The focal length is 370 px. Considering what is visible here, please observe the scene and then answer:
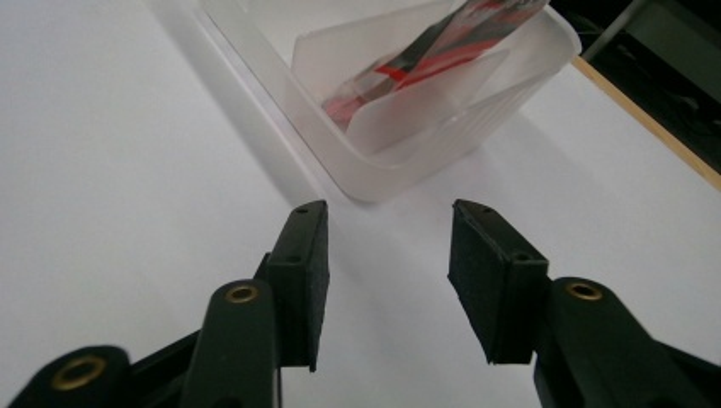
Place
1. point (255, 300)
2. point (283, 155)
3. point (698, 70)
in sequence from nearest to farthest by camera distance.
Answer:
point (255, 300) → point (283, 155) → point (698, 70)

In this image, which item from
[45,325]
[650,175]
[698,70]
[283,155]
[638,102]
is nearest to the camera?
[45,325]

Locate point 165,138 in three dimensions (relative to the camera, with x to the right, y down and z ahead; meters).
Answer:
(-0.114, -0.038, 0.217)

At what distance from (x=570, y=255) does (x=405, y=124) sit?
0.145 metres

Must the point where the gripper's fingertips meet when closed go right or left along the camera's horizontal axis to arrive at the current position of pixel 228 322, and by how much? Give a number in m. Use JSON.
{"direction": "left", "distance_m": 0.031}

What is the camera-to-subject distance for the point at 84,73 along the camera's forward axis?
22.4 cm

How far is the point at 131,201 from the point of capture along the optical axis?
19.4 centimetres

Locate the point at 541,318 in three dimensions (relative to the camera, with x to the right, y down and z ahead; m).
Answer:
(0.034, 0.022, 0.070)

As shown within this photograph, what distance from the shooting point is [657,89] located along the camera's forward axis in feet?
5.556

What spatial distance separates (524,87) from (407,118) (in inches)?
2.70

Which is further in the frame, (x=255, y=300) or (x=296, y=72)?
(x=296, y=72)

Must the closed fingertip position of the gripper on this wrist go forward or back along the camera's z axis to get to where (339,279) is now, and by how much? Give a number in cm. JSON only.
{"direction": "forward", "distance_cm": 9.1}

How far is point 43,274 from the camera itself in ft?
0.554

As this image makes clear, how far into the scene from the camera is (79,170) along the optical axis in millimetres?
196

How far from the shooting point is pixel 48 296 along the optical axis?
0.543 feet

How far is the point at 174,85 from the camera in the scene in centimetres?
23.6

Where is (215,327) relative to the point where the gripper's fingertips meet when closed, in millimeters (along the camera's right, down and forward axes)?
(-32, 14, -52)

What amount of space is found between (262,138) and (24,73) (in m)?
0.139

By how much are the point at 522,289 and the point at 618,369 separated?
2.2cm

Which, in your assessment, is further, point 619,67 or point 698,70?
point 619,67

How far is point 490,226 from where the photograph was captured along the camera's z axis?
0.085m

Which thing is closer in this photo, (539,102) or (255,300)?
(255,300)

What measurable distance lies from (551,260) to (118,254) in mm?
256

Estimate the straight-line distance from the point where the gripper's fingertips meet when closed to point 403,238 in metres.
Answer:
0.115

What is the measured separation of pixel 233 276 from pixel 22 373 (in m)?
0.089

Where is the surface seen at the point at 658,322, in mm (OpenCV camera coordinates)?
(199, 79, 244)

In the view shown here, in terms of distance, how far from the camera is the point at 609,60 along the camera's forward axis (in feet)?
5.559
